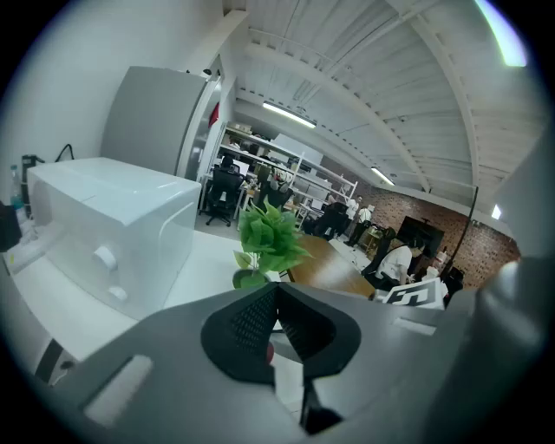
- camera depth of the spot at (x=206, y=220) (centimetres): 227
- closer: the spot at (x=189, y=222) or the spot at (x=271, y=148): spot at (x=189, y=222)
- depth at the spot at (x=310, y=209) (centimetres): 312
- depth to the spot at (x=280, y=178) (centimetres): 181
